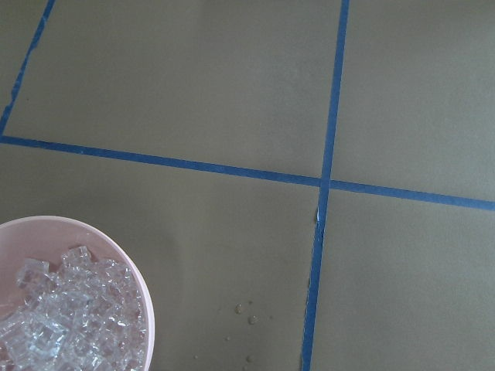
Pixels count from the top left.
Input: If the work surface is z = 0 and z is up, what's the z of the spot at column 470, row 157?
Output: 0.0 centimeters.
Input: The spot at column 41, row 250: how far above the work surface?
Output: 4.5 centimeters.
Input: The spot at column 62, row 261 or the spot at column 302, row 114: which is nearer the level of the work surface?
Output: The spot at column 302, row 114.
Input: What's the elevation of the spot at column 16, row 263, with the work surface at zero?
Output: 4.3 centimeters.
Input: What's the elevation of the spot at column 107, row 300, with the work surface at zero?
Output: 3.9 centimeters.
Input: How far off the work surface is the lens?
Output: 39.1 centimeters.
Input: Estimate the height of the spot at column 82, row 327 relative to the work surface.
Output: 4.7 centimeters.
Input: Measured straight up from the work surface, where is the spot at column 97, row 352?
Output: 4.5 centimeters.
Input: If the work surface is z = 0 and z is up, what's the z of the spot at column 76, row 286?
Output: 4.2 centimeters.
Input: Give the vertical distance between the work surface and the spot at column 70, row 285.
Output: 4.2 centimeters.
